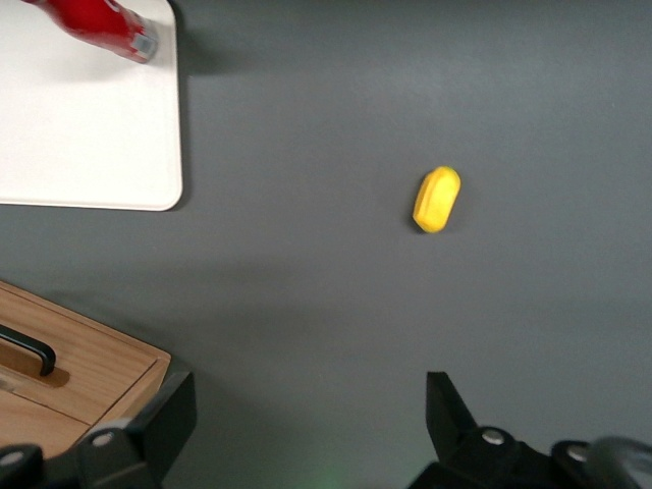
What distance is the tray at pixel 82,132 from the camera at?
A. 51 cm
B. 27 cm

A.

closer to camera: the coke bottle at pixel 100,23 or the spot at pixel 459,280?
A. the spot at pixel 459,280
B. the coke bottle at pixel 100,23

B.

Checking: how far is the spot at pixel 608,133 from my camera right now?
A. 490 cm
B. 227 cm
C. 49 cm
D. 106 cm

C.

Which one is closer up, the spot at pixel 88,419 or the spot at pixel 613,106?
A. the spot at pixel 88,419
B. the spot at pixel 613,106

A.

How far is the coke bottle at pixel 100,23 away from the tray at pixel 82,132?
A. 11 cm
B. 18 cm

B.

What distance separates the spot at pixel 574,54 from the camera?
A. 47 cm
B. 29 cm

A.

For this image, determine the depth of the spot at pixel 255,40.
A. 48 cm
B. 30 cm

A.

What distance separates the spot at pixel 611,91 from the camera?
A. 76 cm
B. 30 cm
C. 48 cm
D. 19 cm

C.

